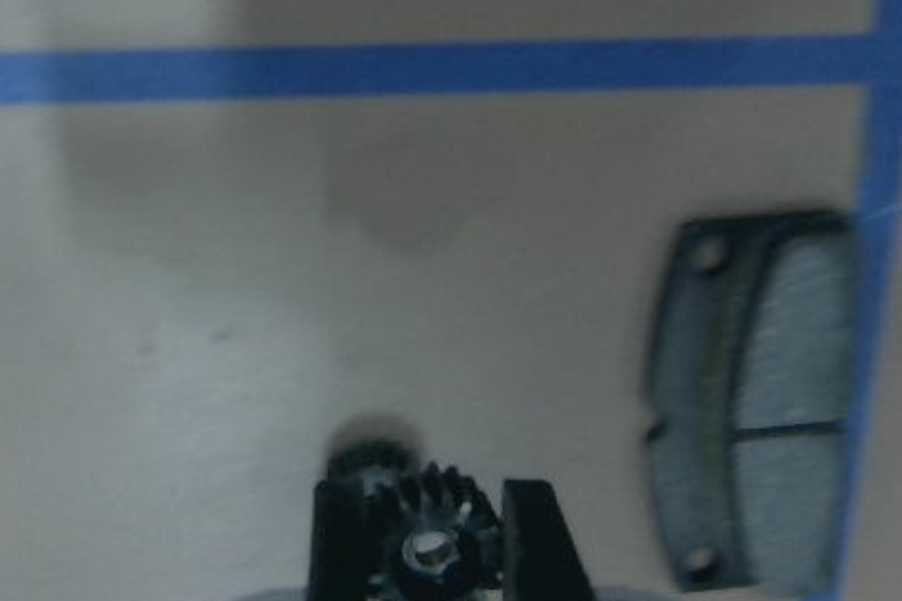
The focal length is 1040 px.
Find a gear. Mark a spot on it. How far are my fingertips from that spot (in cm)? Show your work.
Where the fingertips would meet: at (432, 545), depth ≈ 16.0 cm
Gear: at (438, 528), depth ≈ 14.4 cm
Forward = object depth − fingertip depth = 14.4 − 16.0 = -1.6 cm
Right of the fingertips ≈ 0.0 cm
Down from the fingertips ≈ -0.8 cm
Distance = √(forward² + right² + down²) = √((-1.6)² + 0.0² + (-0.8)²) = 1.8 cm
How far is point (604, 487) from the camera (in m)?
0.23
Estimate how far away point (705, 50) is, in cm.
19.8
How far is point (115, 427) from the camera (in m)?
0.21
